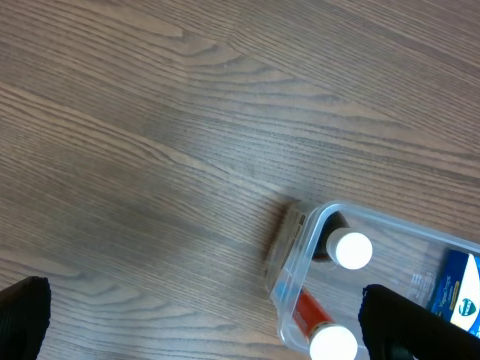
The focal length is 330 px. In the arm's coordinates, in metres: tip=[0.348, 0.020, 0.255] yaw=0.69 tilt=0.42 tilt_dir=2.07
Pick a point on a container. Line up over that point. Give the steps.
Container: pixel (413, 246)
Going straight down, the gripper lands at: (182, 201)
Error right in the picture ≈ 0.271 m
Error up in the picture ≈ -0.052 m
Picture right, in the arm's axes = (cos(yaw), sin(yaw)) = (cos(0.69), sin(0.69)) = (0.771, 0.637)
Picture up, in the arm's axes = (-sin(yaw), cos(yaw)) = (-0.637, 0.771)
Move = error right * picture right + error up * picture up = 0.271 * (0.771, 0.637) + (-0.052) * (-0.637, 0.771) = (0.242, 0.133) m
Goal = tip + move = (0.348, 0.020) + (0.242, 0.133) = (0.590, 0.153) m
Length of the move = sqrt(0.242^2 + 0.133^2) = 0.276 m
Lined up before moving (within 0.02 m)? 0.276 >= 0.02, so no
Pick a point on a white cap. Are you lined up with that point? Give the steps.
White cap: pixel (333, 340)
Going straight down, the gripper lands at: (182, 201)
Error right in the picture ≈ 0.104 m
Error up in the picture ≈ -0.085 m
Picture right, in the arm's axes = (cos(yaw), sin(yaw)) = (cos(0.69), sin(0.69)) = (0.771, 0.637)
Picture up, in the arm's axes = (-sin(yaw), cos(yaw)) = (-0.637, 0.771)
Move = error right * picture right + error up * picture up = 0.104 * (0.771, 0.637) + (-0.085) * (-0.637, 0.771) = (0.134, 0.001) m
Goal = tip + move = (0.348, 0.020) + (0.134, 0.001) = (0.482, 0.021) m
Length of the move = sqrt(0.134^2 + 0.001^2) = 0.134 m
Lined up (within 0.02 m)? 0.134 >= 0.02, so no
